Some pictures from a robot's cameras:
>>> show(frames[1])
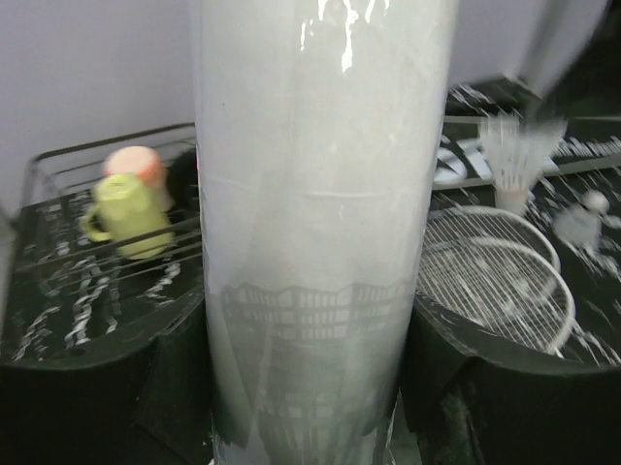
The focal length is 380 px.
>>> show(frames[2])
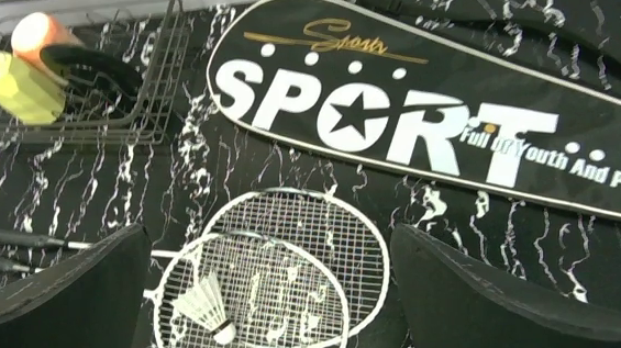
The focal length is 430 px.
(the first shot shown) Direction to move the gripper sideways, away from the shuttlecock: left.
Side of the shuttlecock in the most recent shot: left.
